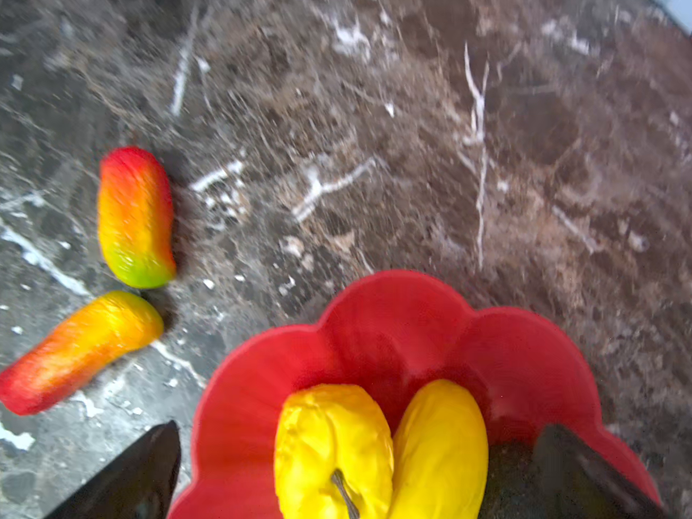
1. Determine whether the dark stem at pixel (352, 513) is within 6.6 cm of the end-effector fingertips. Return a boolean.
False
